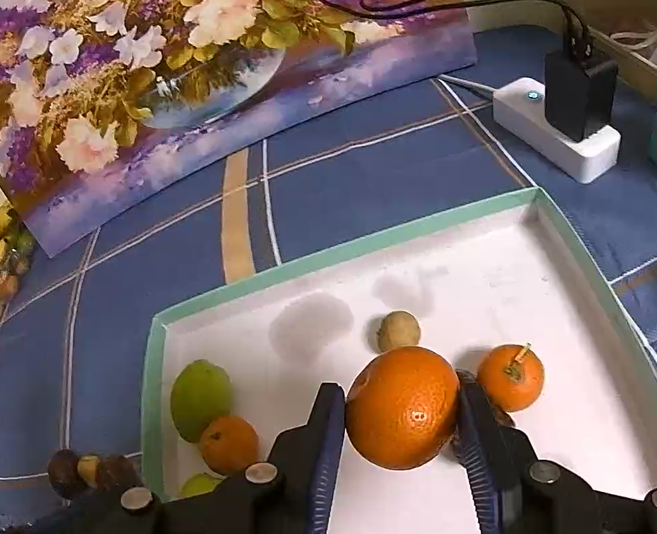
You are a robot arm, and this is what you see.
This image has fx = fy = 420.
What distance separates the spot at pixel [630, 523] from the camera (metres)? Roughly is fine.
0.05

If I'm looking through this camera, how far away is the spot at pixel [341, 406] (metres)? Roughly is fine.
0.11

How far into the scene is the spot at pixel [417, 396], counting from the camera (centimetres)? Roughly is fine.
11

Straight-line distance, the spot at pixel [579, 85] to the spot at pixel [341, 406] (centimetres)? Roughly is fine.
26

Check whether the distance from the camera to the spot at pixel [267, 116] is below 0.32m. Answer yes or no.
No.

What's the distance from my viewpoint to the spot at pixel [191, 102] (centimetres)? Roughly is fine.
40

